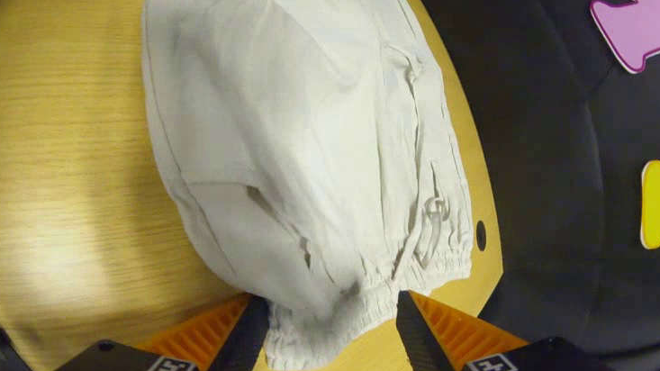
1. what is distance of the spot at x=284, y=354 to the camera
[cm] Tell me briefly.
Looks like 13.6 cm.
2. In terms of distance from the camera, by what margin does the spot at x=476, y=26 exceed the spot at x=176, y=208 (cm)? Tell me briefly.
It's 32.6 cm deeper.
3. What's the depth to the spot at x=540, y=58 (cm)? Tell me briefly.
About 36.8 cm from the camera.
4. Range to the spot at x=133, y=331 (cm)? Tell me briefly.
Depth: 9.1 cm.
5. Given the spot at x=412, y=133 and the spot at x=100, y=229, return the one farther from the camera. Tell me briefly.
the spot at x=412, y=133
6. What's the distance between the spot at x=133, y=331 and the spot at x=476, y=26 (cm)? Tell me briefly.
That's roughly 68.5 cm.
